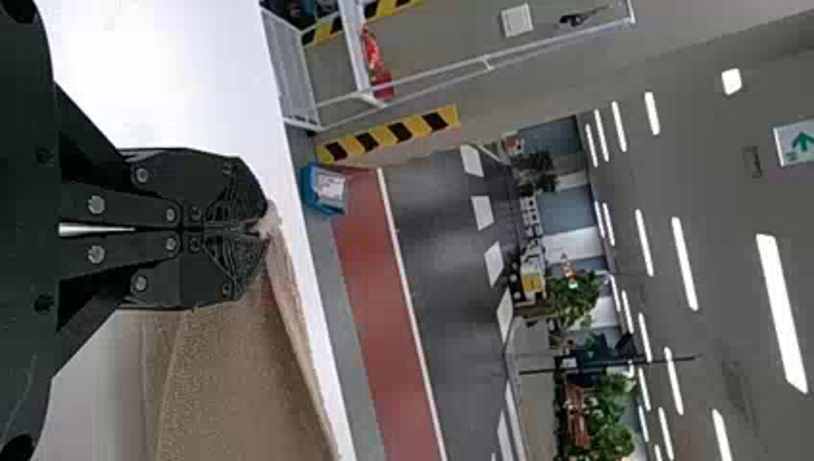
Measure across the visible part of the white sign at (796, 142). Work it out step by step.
Real span ≈ 22.7 cm
Endpoints: (792, 123), (800, 162)
Span in the image = sqrt((800 - 792)^2 + (162 - 123)^2) = 40 px
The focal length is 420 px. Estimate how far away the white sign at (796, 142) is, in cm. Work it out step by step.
Distance = focal length * real span / span in the image = 420 * 22.7 / 40 = 238.3 cm
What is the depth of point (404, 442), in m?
2.590
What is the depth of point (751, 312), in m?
3.872
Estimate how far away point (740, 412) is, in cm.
467.9
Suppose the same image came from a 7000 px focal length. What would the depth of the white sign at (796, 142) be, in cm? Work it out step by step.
Distance = focal length * real span / span in the image = 7000 * 22.7 / 40 = 3972.5 cm
